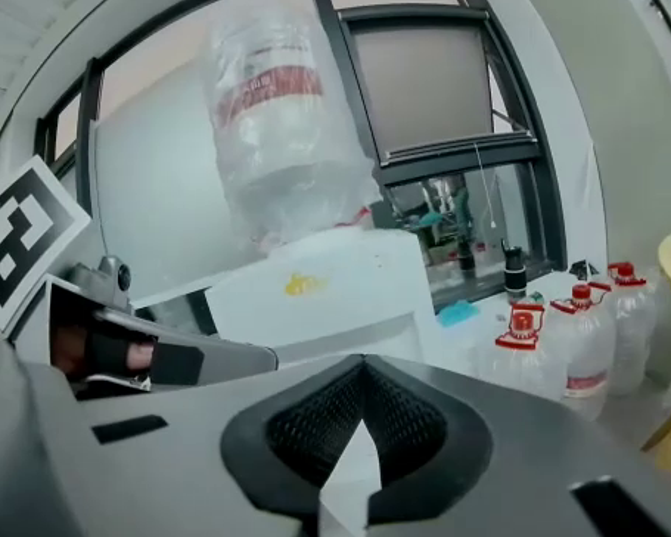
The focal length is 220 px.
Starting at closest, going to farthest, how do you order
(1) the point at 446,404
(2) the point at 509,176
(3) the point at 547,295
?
(1) the point at 446,404 < (3) the point at 547,295 < (2) the point at 509,176

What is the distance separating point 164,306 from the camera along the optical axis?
141.6 centimetres

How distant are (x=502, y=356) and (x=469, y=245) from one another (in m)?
0.86

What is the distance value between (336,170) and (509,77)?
4.203ft

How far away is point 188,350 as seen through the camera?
101 millimetres

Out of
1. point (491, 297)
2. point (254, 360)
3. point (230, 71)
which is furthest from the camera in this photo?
point (491, 297)

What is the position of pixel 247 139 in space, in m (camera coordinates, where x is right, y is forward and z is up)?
(-0.133, 0.286, 0.183)

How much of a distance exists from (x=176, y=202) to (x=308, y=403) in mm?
1282

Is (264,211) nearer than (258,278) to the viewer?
No

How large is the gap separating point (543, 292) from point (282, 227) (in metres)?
1.10

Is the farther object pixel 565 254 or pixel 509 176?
pixel 509 176

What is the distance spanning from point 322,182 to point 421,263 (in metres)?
0.19

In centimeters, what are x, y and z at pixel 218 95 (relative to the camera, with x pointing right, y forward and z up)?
(-20.6, 29.5, 28.1)

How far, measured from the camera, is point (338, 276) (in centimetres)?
27.2

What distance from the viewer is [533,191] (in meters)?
0.89

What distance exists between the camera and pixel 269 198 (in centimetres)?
31.9

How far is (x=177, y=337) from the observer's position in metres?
0.10

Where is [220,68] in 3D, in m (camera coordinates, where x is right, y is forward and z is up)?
(-0.209, 0.277, 0.328)

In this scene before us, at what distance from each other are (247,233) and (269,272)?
0.12m

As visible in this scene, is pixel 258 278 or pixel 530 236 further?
pixel 530 236

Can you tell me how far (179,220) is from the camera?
102.0cm

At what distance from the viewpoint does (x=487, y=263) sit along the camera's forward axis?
1190mm

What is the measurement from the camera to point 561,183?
70.2 centimetres
